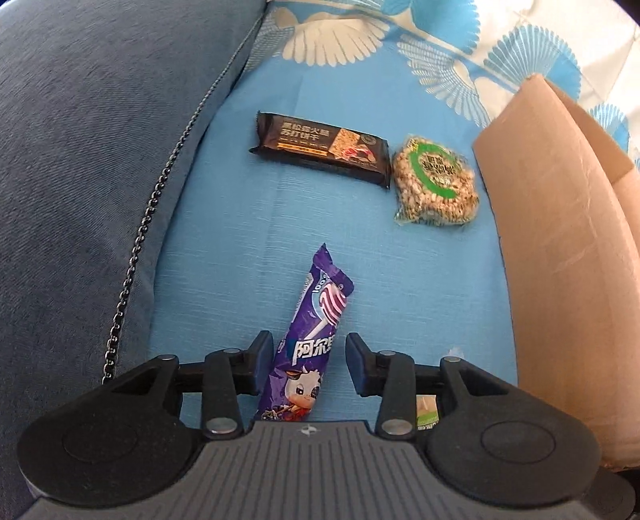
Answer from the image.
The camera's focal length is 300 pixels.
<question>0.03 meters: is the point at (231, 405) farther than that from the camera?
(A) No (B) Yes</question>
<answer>(B) Yes</answer>
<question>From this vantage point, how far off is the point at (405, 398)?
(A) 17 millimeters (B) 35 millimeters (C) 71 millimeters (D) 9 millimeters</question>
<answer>(C) 71 millimeters</answer>
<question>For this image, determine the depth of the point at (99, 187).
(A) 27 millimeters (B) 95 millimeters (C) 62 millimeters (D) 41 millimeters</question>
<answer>(B) 95 millimeters</answer>
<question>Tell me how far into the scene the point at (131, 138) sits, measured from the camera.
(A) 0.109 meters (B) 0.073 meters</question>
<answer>(A) 0.109 meters</answer>
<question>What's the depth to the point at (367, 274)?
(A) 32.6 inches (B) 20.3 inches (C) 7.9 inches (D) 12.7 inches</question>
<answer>(C) 7.9 inches</answer>
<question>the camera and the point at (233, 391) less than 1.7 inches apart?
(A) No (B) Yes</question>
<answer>(A) No</answer>
